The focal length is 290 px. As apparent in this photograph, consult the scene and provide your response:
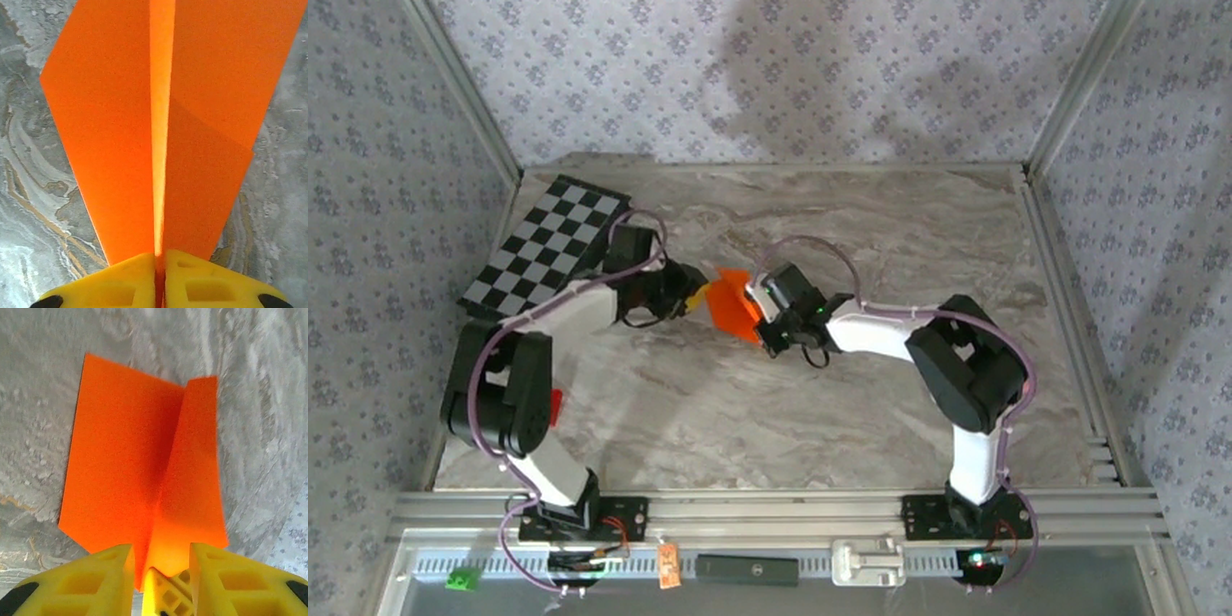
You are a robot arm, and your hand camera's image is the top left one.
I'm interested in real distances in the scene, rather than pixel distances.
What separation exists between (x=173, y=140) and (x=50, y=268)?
0.238 feet

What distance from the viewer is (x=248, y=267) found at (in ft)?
0.352

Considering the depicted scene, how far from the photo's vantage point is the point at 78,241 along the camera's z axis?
117 millimetres

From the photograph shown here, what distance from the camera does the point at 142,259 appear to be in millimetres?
82

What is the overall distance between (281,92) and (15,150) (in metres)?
0.117

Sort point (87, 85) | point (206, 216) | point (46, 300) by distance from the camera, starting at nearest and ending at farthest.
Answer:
point (46, 300) → point (206, 216) → point (87, 85)

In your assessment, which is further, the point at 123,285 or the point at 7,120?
the point at 7,120

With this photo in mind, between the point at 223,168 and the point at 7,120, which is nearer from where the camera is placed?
the point at 223,168

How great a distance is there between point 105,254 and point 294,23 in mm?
124

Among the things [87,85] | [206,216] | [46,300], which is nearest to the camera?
[46,300]

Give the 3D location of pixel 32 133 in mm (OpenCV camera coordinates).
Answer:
(-54, -9, 128)

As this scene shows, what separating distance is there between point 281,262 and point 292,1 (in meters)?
0.107

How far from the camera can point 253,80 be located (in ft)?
0.370

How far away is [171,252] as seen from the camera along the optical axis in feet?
0.287

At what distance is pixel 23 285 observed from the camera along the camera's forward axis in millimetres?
117

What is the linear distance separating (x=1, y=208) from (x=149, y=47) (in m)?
0.094

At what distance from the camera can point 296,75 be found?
11.7 cm

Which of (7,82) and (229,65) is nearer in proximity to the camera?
(229,65)

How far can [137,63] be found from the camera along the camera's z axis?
0.400 ft

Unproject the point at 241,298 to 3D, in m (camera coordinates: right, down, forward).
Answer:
(0.019, 0.032, 0.061)

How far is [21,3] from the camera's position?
0.140 metres

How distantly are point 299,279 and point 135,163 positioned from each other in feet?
0.248

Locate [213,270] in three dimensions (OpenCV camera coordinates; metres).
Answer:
(0.016, 0.031, 0.075)
